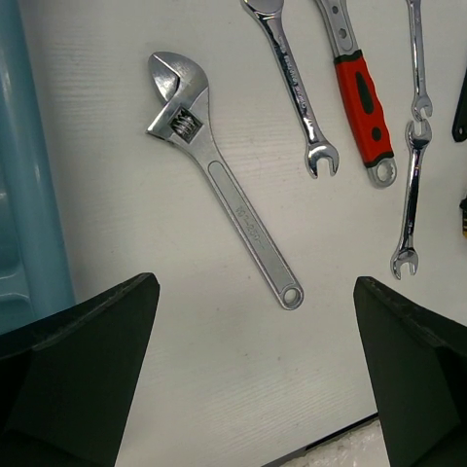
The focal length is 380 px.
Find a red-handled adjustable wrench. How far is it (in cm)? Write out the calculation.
Position in the image: (364, 109)
Edges: (342, 96), (374, 86)
Apparent size = √((374 − 342)² + (96 − 86)²) = 34 px
Physical size ≈ 3.3 cm
Depth = focal length × physical size ÷ apparent size = 380 × 3.3 ÷ 34 = 36.9 cm
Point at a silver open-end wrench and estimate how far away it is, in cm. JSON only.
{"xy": [318, 150], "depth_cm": 35.2}
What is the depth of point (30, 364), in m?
0.072
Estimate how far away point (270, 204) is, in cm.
34.3
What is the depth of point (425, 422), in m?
0.085
